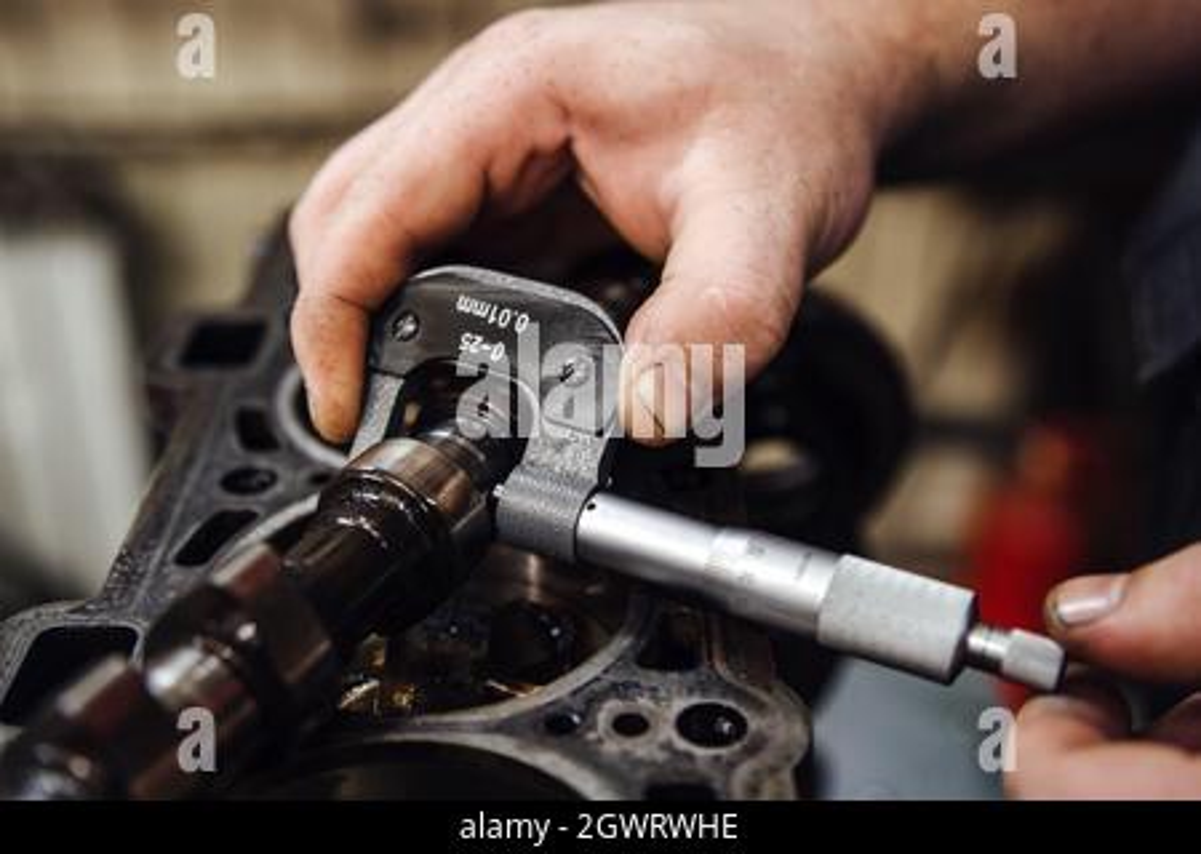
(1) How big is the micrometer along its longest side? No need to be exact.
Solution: 0.12m
